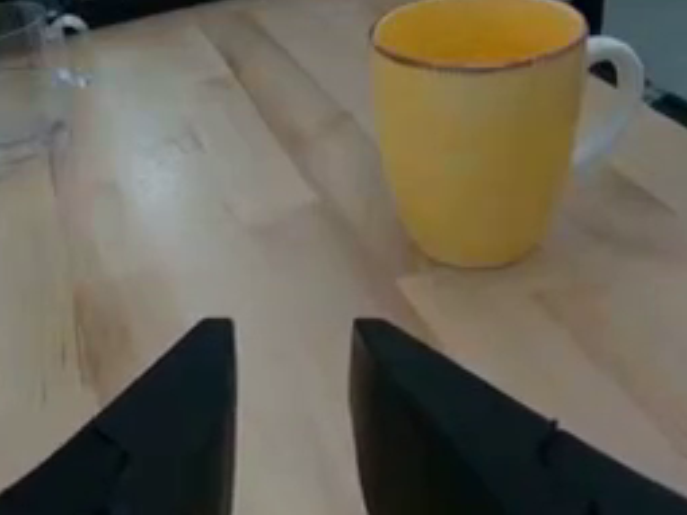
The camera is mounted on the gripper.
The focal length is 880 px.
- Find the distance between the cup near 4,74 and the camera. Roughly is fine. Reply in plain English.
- Close to 0.50 m.
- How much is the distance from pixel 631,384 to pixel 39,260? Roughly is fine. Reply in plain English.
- approx 0.28 m
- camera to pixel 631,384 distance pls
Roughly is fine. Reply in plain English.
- It's 0.34 m away.
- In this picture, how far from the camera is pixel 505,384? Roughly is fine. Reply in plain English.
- 0.35 m, roughly.
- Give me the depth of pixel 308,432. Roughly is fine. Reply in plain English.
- Roughly 0.33 m.
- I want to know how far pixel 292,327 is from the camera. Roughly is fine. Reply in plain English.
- About 0.38 m from the camera.
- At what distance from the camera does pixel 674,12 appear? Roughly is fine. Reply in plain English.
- It's about 2.95 m away.
